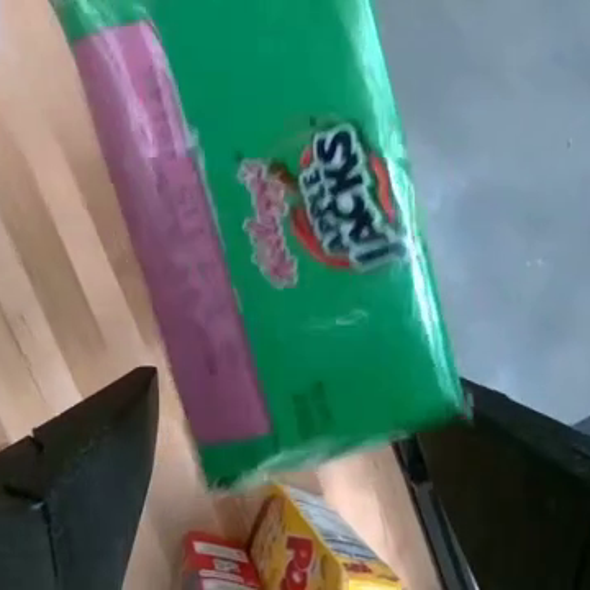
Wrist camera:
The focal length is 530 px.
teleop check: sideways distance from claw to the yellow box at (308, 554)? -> 2.8 cm to the right
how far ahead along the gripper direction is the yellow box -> About 13.7 cm
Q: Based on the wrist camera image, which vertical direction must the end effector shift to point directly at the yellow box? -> Down
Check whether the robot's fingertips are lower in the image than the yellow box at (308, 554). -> No
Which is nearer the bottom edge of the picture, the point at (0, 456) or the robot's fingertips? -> The point at (0, 456)
